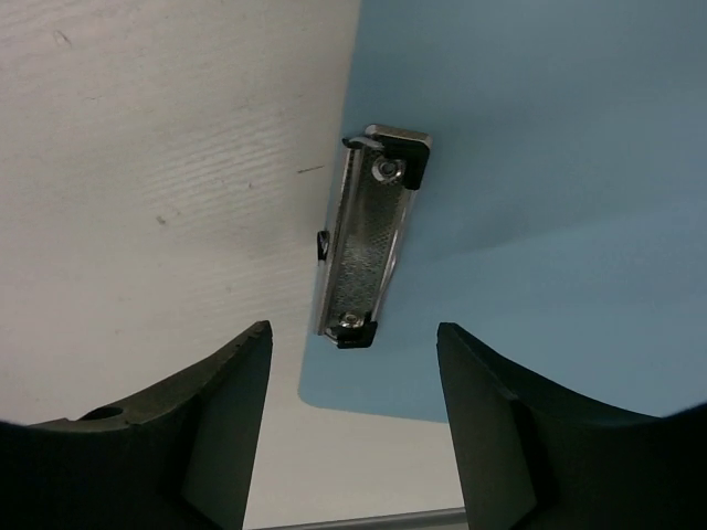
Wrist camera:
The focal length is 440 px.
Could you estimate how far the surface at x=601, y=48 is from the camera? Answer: Approx. 0.127 m
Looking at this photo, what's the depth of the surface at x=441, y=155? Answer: Approx. 0.148 m
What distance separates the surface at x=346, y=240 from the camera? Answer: Approx. 0.164 m
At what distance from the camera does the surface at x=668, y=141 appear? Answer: Approx. 0.143 m
